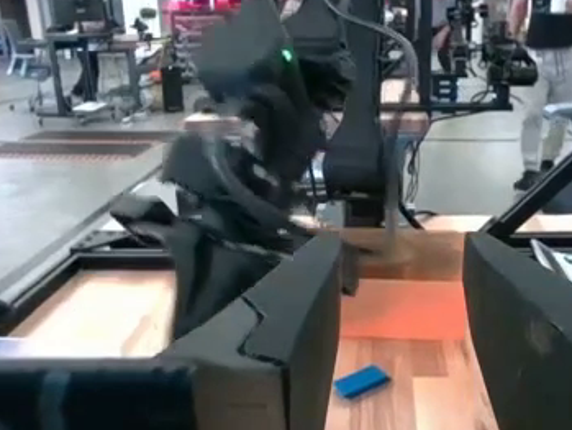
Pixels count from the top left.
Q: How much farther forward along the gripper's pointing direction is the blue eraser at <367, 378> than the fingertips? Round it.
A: 28 cm
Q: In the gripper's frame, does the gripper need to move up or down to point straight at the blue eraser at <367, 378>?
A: down
